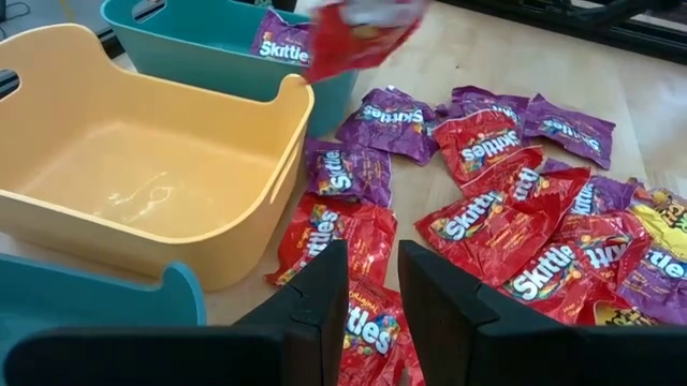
Operator: Which way should the gripper drift, right or left, to bump into the purple packet located at 578,130?
A. left
B. right
Robot: B. right
Operator: Imagine wiping the image blank with a sideways stroke beginning at the right border. Does the purple packet located at 578,130 vanish ahead of the centre point?
A. yes
B. no
Robot: A. yes
